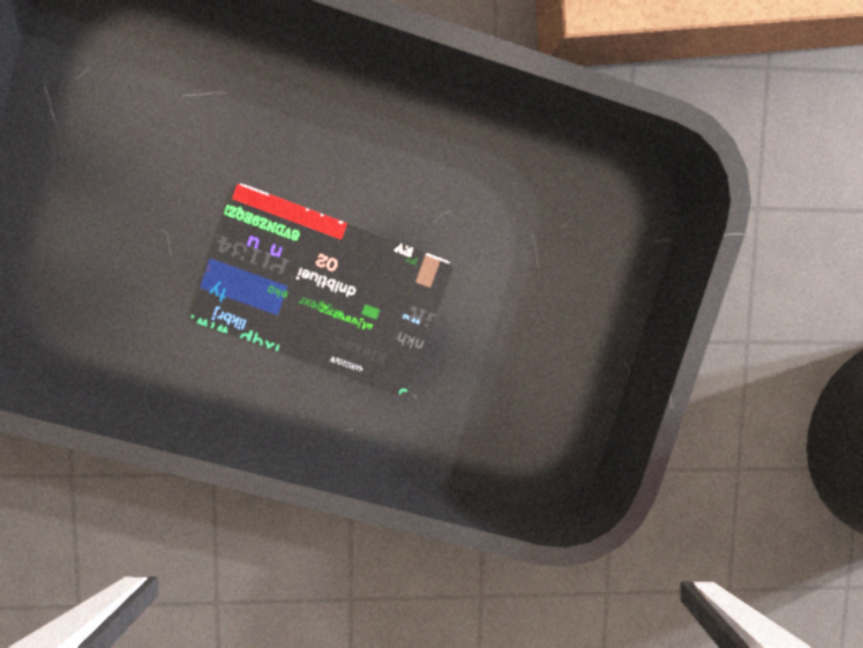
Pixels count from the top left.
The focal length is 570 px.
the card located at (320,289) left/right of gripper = left
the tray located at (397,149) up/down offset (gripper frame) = up 115 millimetres
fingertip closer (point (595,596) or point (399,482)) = point (399,482)
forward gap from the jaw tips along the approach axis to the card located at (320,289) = 99 millimetres
